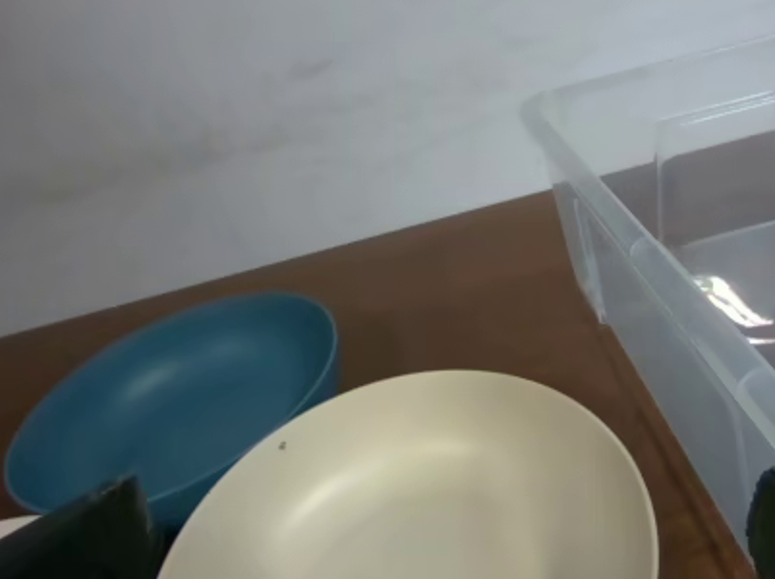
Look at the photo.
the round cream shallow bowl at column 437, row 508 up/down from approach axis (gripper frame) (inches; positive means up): -7
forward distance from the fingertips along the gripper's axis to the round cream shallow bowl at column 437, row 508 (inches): 6
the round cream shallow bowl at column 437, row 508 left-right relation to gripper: left
